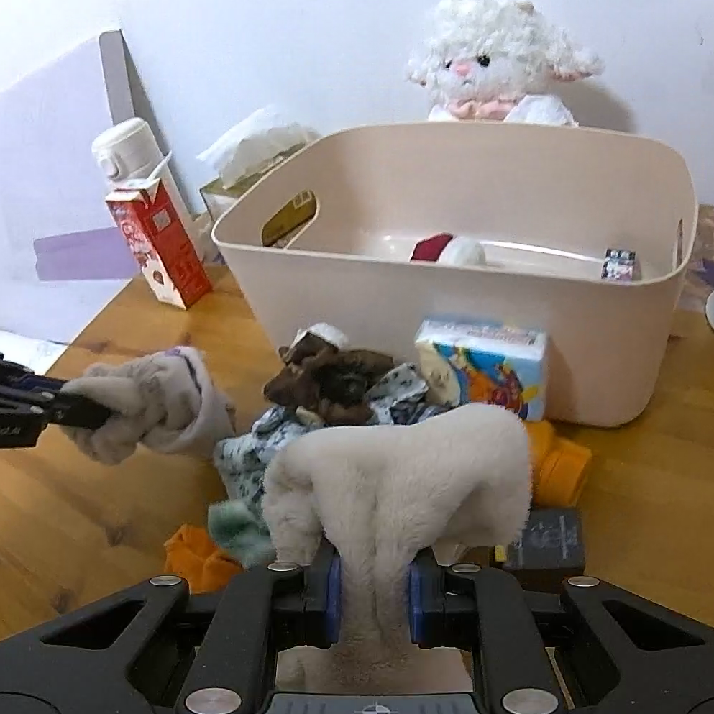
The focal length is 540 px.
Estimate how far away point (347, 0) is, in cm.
44.2
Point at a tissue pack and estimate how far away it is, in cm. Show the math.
Pixel: (469, 362)
Opposite edges: (418, 355), (546, 378)
Size in the image = √((546 - 418)² + (378 - 355)²) = 130 px
Real size ≈ 6.6 cm
Depth = focal length · real size / size in the image = 540 · 6.6 / 130 = 27.4 cm
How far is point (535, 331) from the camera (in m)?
0.25
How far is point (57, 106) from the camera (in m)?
0.61
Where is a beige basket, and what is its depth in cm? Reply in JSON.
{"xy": [548, 197], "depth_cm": 39.0}
